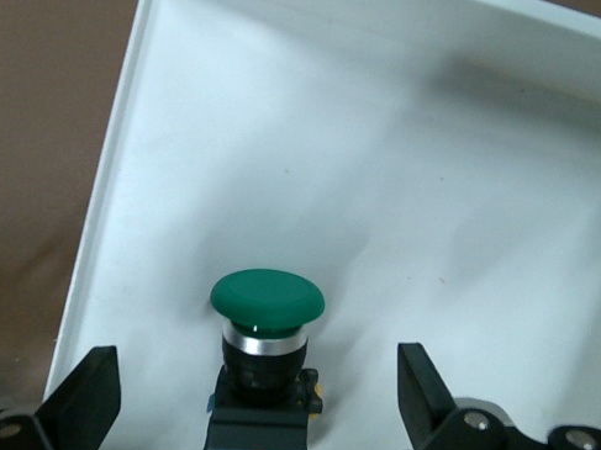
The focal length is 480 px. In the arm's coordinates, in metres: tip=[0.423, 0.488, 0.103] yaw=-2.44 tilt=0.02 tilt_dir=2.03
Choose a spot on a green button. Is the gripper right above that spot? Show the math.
Green button: pixel (265, 356)
Where the gripper would land: (261, 319)
Gap right in the image ~ 0.001 m
Gap up in the image ~ -0.017 m
Image right, in the arm's axes = (cos(yaw), sin(yaw)) = (cos(-2.44), sin(-2.44)) = (-0.764, -0.645)
Image up, in the arm's axes = (-sin(yaw), cos(yaw)) = (0.645, -0.764)
Move = gap right * image right + gap up * image up = 0.001 * (-0.764, -0.645) + (-0.017) * (0.645, -0.764) = (-0.012, 0.012) m
Goal = tip + move = (0.423, 0.488) + (-0.012, 0.012) = (0.411, 0.500) m
Length of the move = sqrt((-0.012)**2 + 0.012**2) = 0.017 m
Lined up (within 0.02 m)? 0.017 < 0.02, so yes
